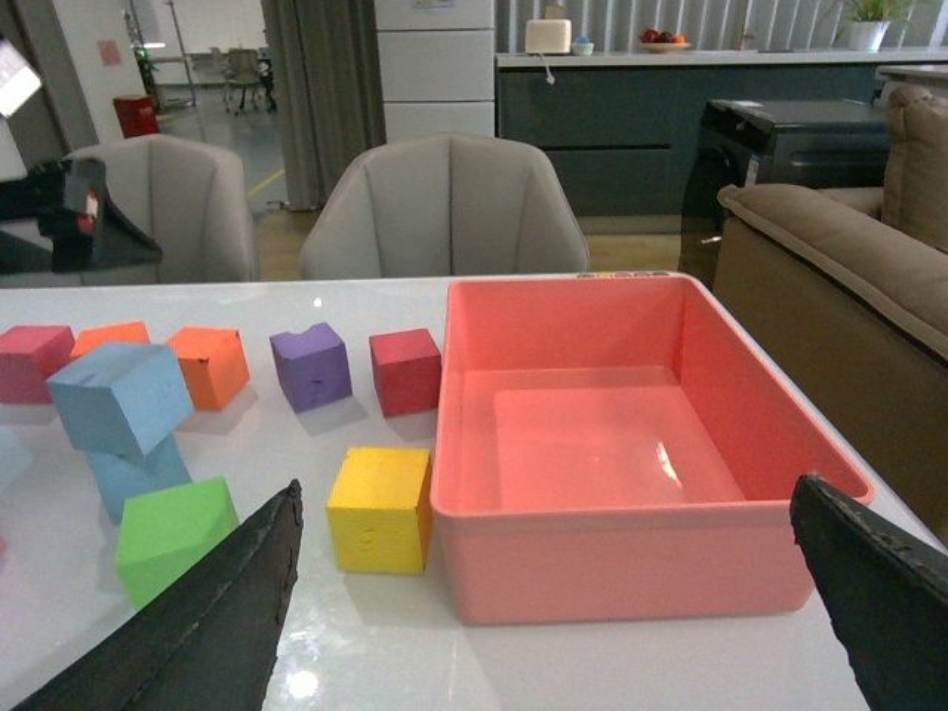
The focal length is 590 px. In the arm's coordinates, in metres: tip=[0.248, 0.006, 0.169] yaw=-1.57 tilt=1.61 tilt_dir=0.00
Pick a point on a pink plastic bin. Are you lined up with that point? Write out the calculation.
Pink plastic bin: at (621, 571)
Where the gripper would land if it went straight down: below the picture
Gap right in the picture ≈ 0.071 m
Gap up in the picture ≈ 0.168 m
Picture right, in the arm's axes = (cos(yaw), sin(yaw)) = (cos(-1.57), sin(-1.57)) = (0.001, -1.000)
Picture up, in the arm's axes = (-sin(yaw), cos(yaw)) = (1.000, 0.001)
Move = gap right × picture right + gap up × picture up = 0.071 × (0.001, -1.000) + 0.168 × (1.000, 0.001) = (0.168, -0.071) m
Goal = tip + move = (0.248, 0.006) + (0.168, -0.071) = (0.416, -0.065) m
Distance to move = √(0.168² + (-0.071)²) = 0.182 m
Lined up (within 0.02 m)? 0.182 ≥ 0.02, so no
